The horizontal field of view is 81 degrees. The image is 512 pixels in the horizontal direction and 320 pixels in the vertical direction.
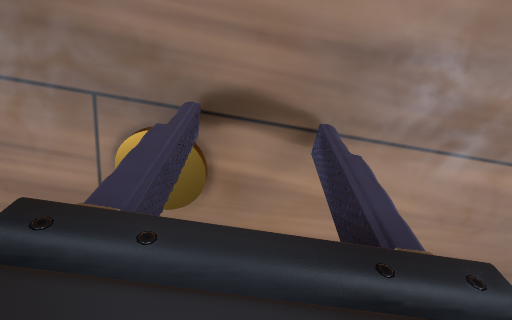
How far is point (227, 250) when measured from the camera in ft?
0.235

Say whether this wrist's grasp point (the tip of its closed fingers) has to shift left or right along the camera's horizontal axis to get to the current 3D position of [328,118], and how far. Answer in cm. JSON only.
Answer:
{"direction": "right", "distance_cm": 5.0}

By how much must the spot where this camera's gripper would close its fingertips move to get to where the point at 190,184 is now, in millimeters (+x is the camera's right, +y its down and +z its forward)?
(-51, 40, 23)

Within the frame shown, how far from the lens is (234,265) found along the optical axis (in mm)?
68

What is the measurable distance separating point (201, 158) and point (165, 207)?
5.4cm

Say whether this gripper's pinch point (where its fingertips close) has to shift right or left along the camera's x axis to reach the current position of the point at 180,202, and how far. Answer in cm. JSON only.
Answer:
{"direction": "left", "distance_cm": 6.1}

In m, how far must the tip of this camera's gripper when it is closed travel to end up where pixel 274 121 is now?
0.016

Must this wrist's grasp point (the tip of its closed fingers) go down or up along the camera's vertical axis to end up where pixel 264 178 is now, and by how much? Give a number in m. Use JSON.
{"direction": "down", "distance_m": 0.035}

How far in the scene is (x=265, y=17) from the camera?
18.6 centimetres

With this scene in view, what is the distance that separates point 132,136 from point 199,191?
6.3cm

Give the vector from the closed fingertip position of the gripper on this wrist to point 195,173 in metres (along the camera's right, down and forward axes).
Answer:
(-0.047, 0.031, 0.019)

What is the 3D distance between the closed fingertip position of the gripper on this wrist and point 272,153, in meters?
0.027

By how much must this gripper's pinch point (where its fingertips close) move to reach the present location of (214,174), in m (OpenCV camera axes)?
(-0.034, 0.032, 0.028)

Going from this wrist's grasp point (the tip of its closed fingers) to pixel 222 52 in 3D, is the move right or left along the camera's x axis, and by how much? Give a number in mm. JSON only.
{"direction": "left", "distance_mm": 23}

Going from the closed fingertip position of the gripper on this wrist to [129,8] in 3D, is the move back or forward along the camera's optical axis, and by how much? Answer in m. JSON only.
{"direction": "back", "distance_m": 0.022}

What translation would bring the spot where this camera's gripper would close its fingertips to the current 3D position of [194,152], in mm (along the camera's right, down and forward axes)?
(-46, 15, 11)

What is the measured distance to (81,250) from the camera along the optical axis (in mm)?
65

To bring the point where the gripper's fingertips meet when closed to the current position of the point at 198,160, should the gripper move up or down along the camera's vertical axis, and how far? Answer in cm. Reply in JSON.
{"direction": "down", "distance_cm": 2.1}

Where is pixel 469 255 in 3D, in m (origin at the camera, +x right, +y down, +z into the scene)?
(0.189, 0.085, 0.267)

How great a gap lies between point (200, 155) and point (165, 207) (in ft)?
0.182
